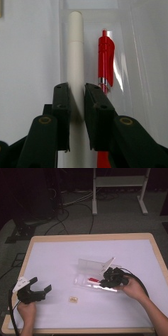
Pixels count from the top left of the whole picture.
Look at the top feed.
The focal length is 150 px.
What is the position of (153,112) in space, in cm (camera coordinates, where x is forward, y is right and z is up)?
(16.0, 6.6, -2.7)

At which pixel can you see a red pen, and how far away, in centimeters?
(105, 56), 15.4 centimeters

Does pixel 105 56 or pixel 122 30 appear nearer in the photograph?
pixel 105 56

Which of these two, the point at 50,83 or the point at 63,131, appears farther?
the point at 50,83

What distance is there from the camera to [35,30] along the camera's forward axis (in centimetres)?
16.1

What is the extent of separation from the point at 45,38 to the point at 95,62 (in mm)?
59

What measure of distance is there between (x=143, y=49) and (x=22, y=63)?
128mm

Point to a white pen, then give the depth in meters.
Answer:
[75,51], 0.094 meters

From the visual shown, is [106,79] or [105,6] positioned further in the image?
[105,6]

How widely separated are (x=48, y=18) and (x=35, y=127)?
141 millimetres

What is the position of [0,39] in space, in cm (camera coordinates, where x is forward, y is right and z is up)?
(15.3, -8.9, 4.7)

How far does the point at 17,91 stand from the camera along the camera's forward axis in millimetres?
144

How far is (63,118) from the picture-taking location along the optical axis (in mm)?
70

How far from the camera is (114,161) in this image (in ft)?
0.219

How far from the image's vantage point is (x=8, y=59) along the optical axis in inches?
5.89

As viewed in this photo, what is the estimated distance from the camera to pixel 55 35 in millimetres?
164

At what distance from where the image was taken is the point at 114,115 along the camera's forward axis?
0.237 feet

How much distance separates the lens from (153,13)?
0.187 m

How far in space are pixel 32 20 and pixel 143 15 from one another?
4.92 inches
